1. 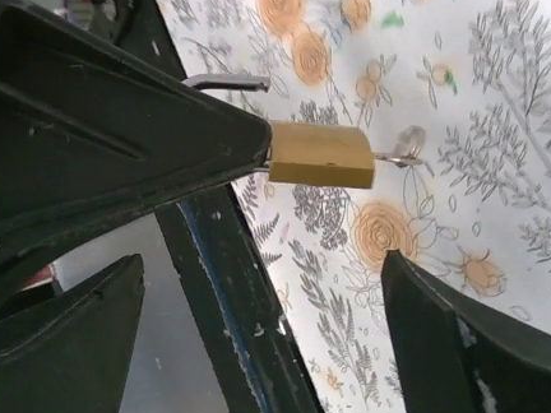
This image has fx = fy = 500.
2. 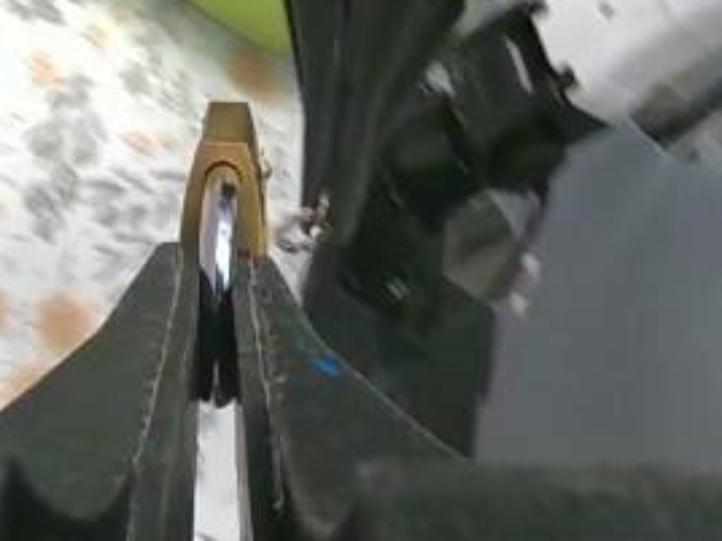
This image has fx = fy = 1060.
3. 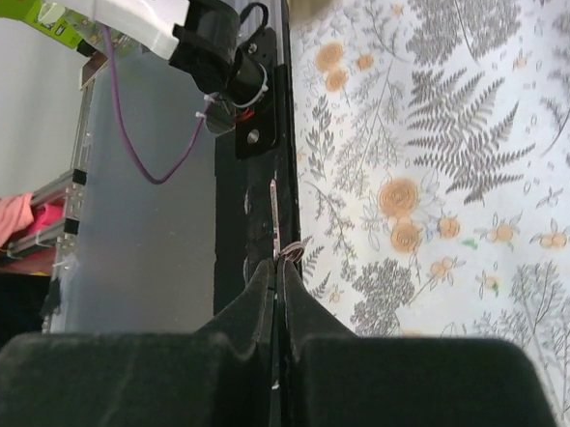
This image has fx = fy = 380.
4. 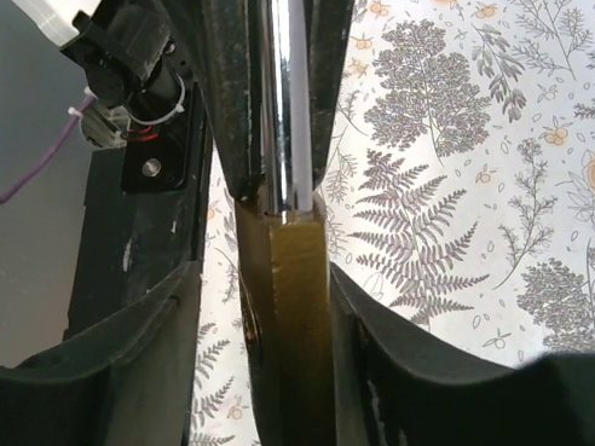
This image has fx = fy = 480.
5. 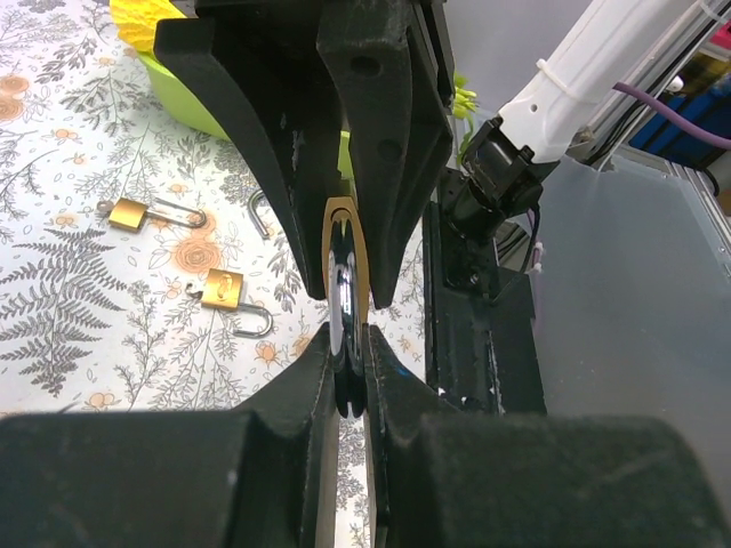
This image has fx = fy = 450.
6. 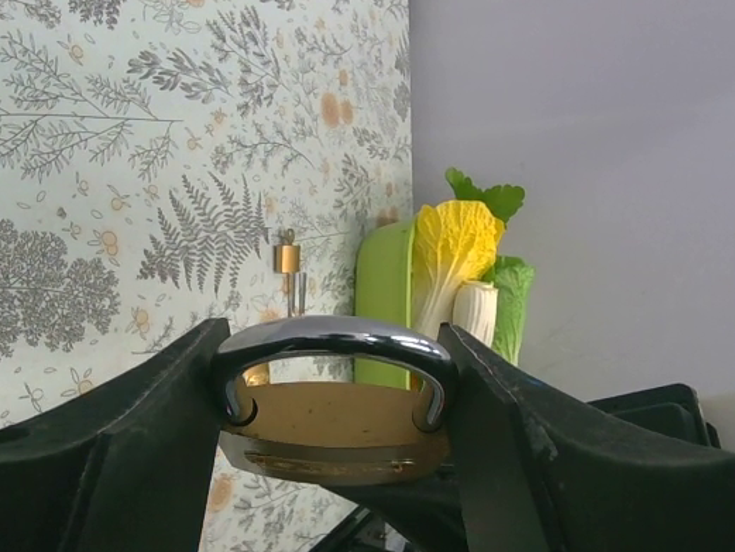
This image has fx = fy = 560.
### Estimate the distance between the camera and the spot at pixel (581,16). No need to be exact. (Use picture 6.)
30 inches

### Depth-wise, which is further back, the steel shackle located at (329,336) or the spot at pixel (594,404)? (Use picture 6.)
The spot at pixel (594,404)

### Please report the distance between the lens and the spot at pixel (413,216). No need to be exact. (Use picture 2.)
26 inches

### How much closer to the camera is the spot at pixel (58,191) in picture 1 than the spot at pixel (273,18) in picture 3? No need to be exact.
17 inches

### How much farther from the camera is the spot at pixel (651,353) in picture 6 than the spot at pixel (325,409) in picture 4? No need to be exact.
26 inches

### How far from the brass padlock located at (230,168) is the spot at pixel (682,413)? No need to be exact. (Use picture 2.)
26 inches

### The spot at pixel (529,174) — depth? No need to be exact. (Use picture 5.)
17 inches

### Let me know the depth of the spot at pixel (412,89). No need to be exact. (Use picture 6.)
34 inches

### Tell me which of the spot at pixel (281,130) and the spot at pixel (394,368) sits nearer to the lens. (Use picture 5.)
The spot at pixel (394,368)

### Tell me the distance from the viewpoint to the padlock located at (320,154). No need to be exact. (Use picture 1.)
6 inches

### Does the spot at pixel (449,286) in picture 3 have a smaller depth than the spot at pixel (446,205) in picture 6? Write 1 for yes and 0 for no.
1

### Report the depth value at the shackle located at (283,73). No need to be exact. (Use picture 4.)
3 inches

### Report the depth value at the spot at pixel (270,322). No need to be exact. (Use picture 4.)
3 inches

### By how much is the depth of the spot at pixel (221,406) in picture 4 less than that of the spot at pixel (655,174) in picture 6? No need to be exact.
14 inches

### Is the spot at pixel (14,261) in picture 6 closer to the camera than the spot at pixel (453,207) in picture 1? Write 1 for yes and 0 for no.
0

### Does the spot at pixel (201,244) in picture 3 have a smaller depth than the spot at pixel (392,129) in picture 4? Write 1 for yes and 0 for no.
0

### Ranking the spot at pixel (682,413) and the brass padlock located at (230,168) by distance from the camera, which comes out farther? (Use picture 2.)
The spot at pixel (682,413)

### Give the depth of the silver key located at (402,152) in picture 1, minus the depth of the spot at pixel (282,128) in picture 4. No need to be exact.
6 inches

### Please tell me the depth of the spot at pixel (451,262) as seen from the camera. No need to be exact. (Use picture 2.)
27 inches

